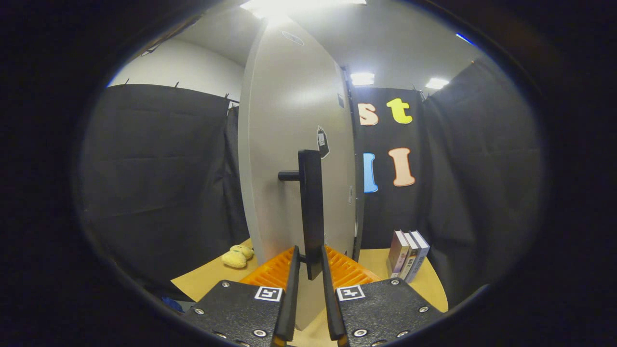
Question: For this photo, is the yellow plush toy @ 237,256 or pixel 231,192 closer to the camera?
Answer: yellow plush toy @ 237,256

Question: For this photo, is pixel 414,236 or pixel 222,141 closer to the camera?
Answer: pixel 414,236

Question: For this photo, is the wooden table @ 212,277 or pixel 246,231 closer to the camera?
Answer: wooden table @ 212,277

Question: For this photo, is pixel 404,115 or pixel 234,140 closer to the camera?
Answer: pixel 404,115

Question: Looking at this photo, what's the depth of pixel 382,126 (centimetres)? Leave out the unit.
Answer: 102.3

Question: What's the spatial distance between the yellow plush toy @ 237,256 and pixel 234,140 (centimetres)? Leave out the unit.
Answer: 99.1

